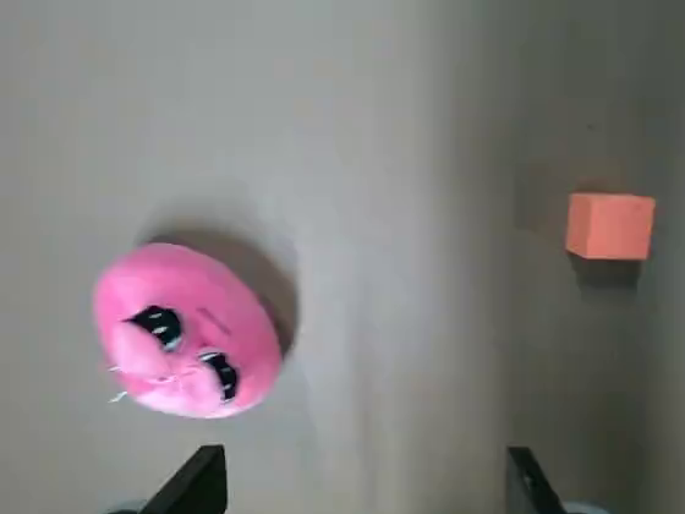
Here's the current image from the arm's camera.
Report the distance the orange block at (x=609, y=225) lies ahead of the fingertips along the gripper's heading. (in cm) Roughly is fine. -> Approximately 33 cm.
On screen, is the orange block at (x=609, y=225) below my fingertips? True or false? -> False.
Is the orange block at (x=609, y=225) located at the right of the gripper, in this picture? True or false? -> True
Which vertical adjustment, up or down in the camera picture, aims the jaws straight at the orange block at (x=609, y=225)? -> The gripper should go up.
